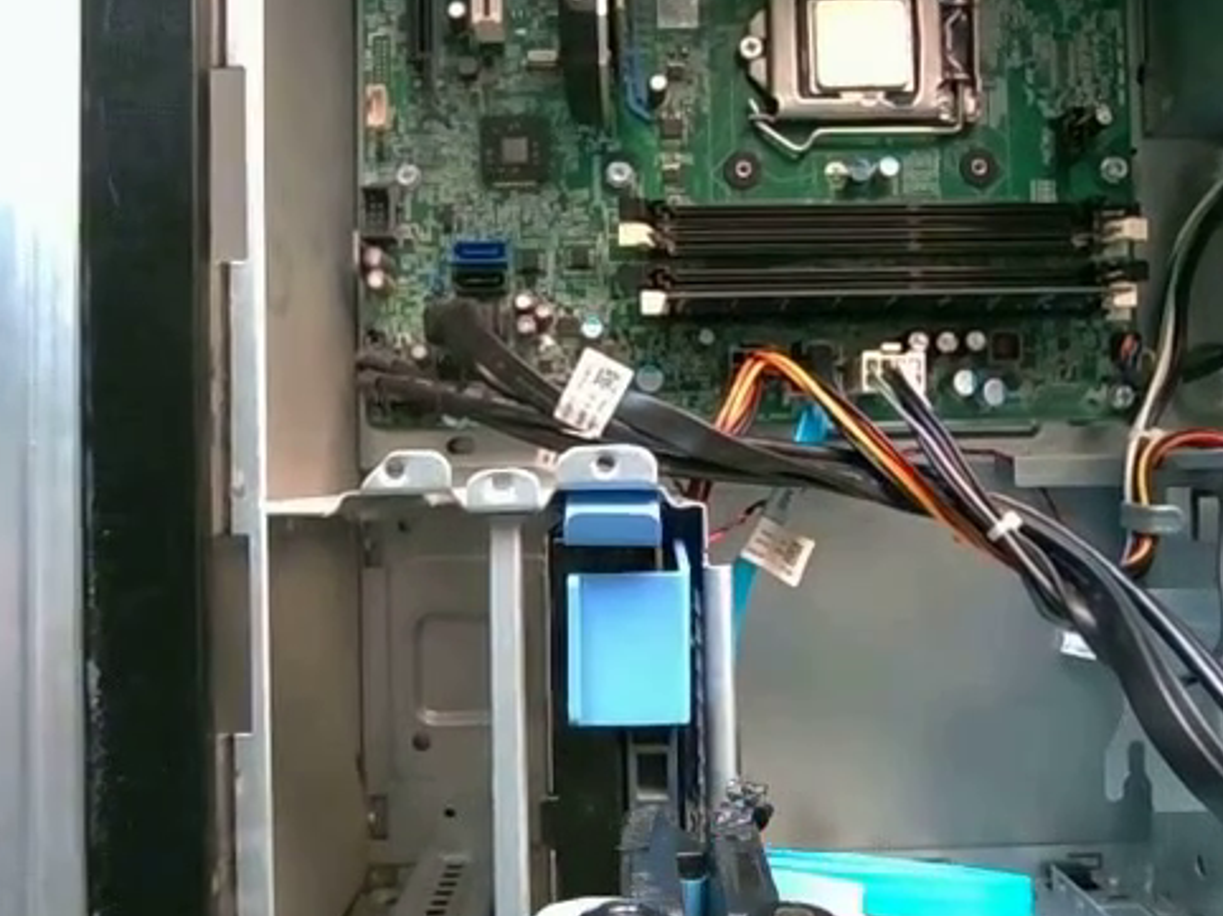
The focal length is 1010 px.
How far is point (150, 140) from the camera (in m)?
0.155
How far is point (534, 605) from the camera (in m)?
0.178
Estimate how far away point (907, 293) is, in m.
0.282
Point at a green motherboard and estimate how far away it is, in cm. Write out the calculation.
Pixel: (711, 97)
Edges: (364, 134), (1130, 134)
Size in the image = 1130 - 364 = 766 px
Real size ≈ 24.2 cm
Depth = focal length × real size / size in the image = 1010 × 24.2 / 766 = 31.9 cm
